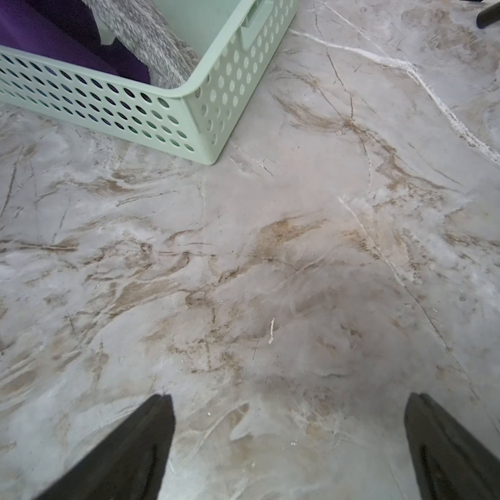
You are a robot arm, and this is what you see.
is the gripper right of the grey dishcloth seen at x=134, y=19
yes
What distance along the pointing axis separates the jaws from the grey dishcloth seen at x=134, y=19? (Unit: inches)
8.2 in
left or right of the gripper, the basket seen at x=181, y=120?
left
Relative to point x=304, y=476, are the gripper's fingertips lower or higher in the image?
higher
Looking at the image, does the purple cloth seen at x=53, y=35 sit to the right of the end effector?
no
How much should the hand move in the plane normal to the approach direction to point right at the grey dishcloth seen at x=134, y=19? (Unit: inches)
left 4.9 in; up 5.5 in
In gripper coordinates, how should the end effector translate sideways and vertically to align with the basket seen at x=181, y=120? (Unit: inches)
left 3.3 in; up 2.9 in
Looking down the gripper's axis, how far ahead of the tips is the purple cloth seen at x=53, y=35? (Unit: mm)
207 mm
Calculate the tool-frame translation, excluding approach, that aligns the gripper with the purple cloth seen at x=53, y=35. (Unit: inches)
left 7.6 in; up 5.1 in
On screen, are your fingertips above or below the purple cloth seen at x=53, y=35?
below
